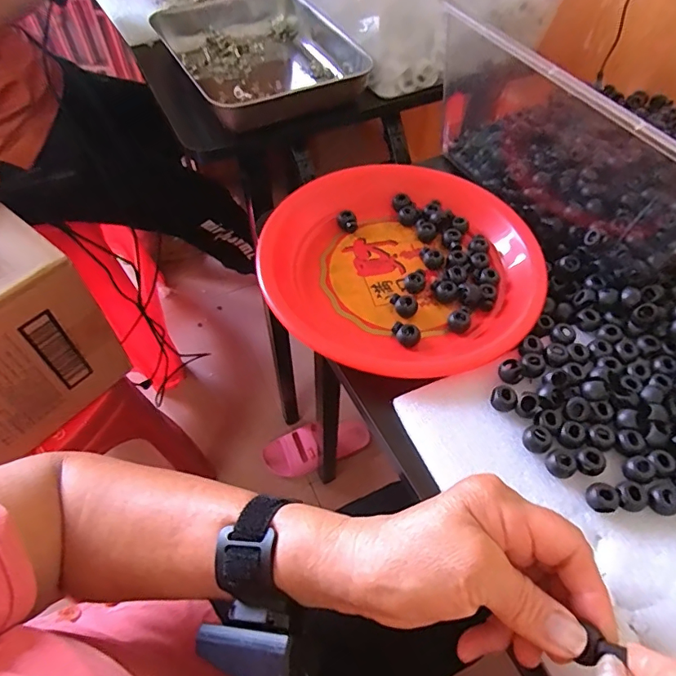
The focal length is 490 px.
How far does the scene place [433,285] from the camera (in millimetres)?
404

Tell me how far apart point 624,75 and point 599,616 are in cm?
84.9

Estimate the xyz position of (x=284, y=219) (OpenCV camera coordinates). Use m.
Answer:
(-0.047, -0.105, 0.432)

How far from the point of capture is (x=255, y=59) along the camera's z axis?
2.214 feet

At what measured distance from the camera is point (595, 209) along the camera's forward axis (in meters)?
0.41

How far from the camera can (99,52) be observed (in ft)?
4.02

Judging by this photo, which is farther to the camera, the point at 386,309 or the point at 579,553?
the point at 386,309

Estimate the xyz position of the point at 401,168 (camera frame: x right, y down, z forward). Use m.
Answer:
(0.060, -0.161, 0.463)

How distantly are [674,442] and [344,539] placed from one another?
8.75 inches

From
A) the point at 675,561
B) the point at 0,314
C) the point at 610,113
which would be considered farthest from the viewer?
the point at 0,314

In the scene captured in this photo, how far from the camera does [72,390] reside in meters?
0.64

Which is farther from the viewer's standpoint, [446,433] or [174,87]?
[174,87]

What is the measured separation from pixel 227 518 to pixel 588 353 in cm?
27.2

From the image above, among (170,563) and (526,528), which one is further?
(170,563)

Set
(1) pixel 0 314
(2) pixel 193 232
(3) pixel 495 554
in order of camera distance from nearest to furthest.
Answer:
(3) pixel 495 554, (1) pixel 0 314, (2) pixel 193 232

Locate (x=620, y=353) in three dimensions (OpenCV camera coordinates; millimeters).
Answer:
(206, 11, 355)

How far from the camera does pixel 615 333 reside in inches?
14.38

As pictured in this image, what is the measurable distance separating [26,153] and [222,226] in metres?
0.36

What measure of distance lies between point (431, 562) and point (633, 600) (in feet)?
0.46

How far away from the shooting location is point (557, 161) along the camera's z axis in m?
0.45

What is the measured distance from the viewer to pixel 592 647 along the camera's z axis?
0.716 feet

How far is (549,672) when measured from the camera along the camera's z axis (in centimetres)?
23.7

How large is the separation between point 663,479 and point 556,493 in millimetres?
64
